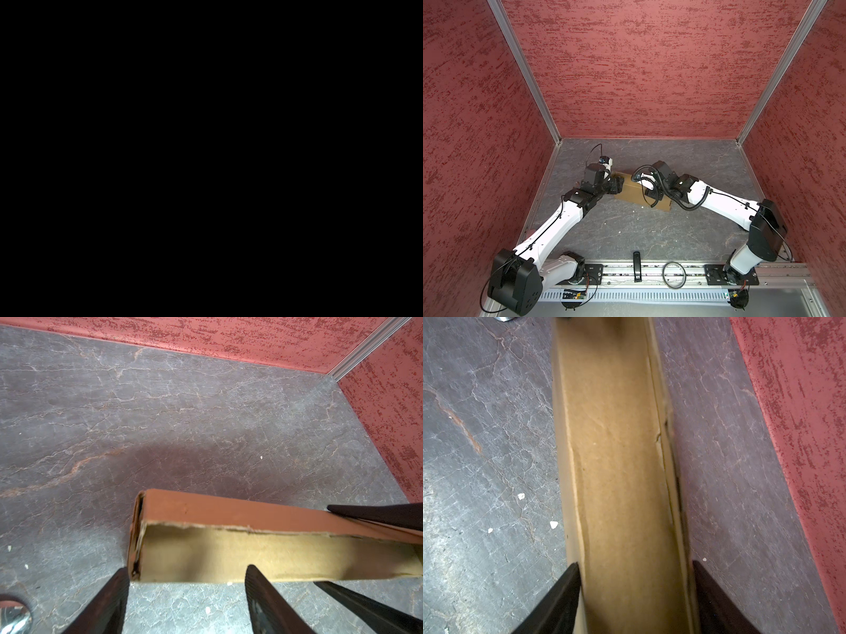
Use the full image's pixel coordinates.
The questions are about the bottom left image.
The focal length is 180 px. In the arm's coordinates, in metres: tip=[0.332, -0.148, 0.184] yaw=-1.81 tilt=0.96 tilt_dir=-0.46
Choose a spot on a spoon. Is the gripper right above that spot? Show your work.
Spoon: pixel (3, 615)
Where the gripper would land: (177, 573)
Error right in the picture ≈ -0.148 m
Error up in the picture ≈ -0.039 m
Picture right, in the arm's axes = (cos(yaw), sin(yaw)) = (cos(-1.81), sin(-1.81)) = (-0.237, -0.972)
Picture up, in the arm's axes = (-sin(yaw), cos(yaw)) = (0.972, -0.237)
Move = error right × picture right + error up × picture up = -0.148 × (-0.237, -0.972) + (-0.039) × (0.972, -0.237) = (-0.003, 0.153) m
Target = tip + move = (0.332, -0.148) + (-0.003, 0.153) = (0.329, 0.005) m
Distance to move = √((-0.003)² + 0.153²) = 0.153 m
Lined up (within 0.02 m)? 0.153 ≥ 0.02, so no
